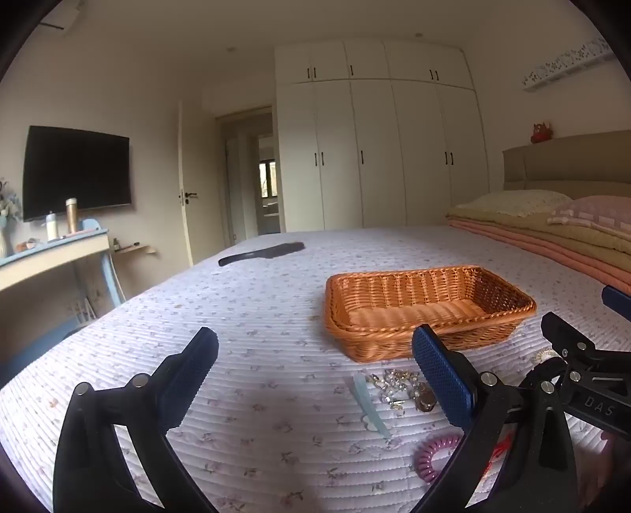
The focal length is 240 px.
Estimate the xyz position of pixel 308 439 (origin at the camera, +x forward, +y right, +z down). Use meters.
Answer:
(0.164, -0.006, 0.150)

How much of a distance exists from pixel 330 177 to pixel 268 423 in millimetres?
2096

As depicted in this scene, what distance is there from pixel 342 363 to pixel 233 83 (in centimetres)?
321.6

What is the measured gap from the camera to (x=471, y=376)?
6.4cm

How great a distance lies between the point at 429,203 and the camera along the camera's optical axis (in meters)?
2.038

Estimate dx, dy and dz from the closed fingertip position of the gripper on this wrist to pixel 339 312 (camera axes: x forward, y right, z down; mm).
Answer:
(192, 33, 34)

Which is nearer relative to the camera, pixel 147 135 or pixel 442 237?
pixel 442 237

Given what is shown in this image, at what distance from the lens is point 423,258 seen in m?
0.707

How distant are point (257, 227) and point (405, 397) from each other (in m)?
3.990

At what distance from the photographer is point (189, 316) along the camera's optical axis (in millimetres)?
410

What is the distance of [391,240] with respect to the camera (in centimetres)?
101.3

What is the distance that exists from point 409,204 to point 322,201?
0.800 meters

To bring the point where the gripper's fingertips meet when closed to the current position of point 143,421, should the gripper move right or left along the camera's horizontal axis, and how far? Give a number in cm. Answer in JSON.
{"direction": "left", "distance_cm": 4.7}

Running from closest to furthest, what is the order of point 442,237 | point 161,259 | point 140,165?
point 442,237 → point 140,165 → point 161,259

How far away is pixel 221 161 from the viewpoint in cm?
276.5

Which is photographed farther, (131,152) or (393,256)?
(131,152)

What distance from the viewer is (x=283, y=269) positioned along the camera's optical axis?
0.676 metres

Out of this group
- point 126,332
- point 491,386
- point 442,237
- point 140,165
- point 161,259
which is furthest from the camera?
point 161,259

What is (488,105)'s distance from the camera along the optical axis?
1.534 meters

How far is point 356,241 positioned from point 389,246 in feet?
0.590

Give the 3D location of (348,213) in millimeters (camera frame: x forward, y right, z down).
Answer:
(2139, 302, -430)

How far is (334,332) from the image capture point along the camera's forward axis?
23.7 centimetres

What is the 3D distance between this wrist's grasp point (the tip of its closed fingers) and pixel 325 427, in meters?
0.120

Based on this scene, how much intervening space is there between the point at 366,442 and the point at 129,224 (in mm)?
2028

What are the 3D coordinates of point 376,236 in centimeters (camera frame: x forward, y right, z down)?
(114.2, 29.5, -11.7)

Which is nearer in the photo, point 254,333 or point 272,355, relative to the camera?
point 272,355

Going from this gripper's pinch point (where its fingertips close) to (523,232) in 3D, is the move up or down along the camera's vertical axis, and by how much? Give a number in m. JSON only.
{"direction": "up", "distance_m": 0.154}
